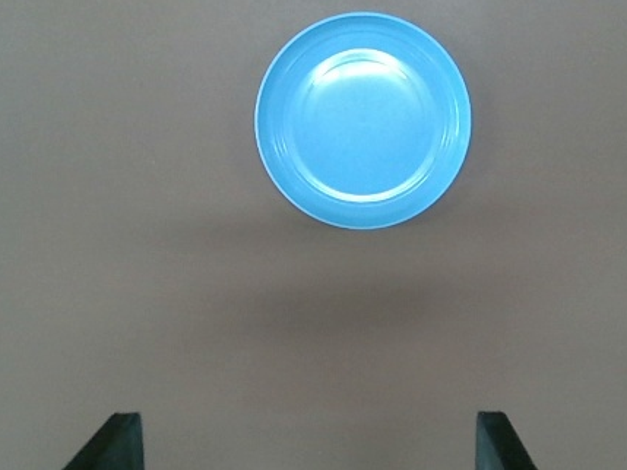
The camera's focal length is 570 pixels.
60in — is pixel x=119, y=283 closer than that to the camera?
Yes.
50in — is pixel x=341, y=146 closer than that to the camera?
Yes.
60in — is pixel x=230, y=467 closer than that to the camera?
Yes.
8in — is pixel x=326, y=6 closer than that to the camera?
No.
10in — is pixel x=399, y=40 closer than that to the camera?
No.
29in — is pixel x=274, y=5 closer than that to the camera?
Yes.
